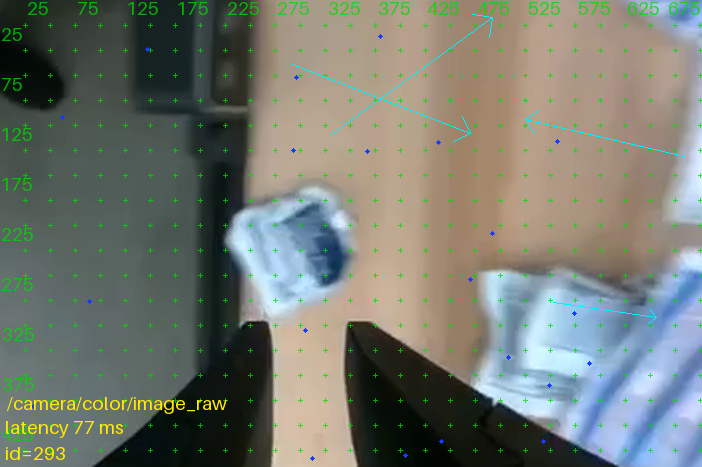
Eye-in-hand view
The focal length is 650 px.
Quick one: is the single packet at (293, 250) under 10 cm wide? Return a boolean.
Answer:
True
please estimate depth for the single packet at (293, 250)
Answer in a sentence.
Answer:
By my estimate, the single packet at (293, 250) is 25.4 cm from the camera.
